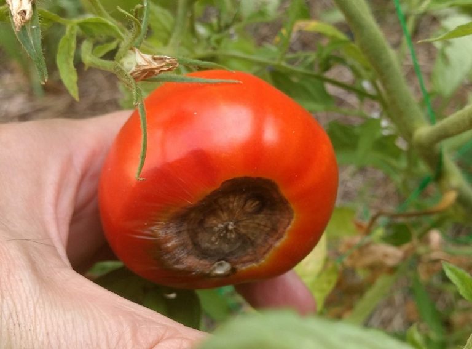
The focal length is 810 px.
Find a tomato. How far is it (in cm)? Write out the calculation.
Position in the image: (219, 184)
Edges: (102, 223), (331, 146)
Size in the image = √((331 − 102)² + (223 − 146)²) = 242 px
Actual size ≈ 7.0 cm
Distance from the camera = focal length × actual size / size in the image = 810 × 7.0 / 242 = 23.4 cm
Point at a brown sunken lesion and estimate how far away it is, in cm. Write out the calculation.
Position in the image: (225, 228)
Edges: (156, 256), (287, 201)
Size in the image = √((287 − 156)² + (256 − 201)²) = 142 px
Actual size ≈ 4.4 cm
Distance from the camera = focal length × actual size / size in the image = 810 × 4.4 / 142 = 25.1 cm
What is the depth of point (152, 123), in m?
0.231
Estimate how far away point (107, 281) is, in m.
0.286
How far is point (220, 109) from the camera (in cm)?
22.8
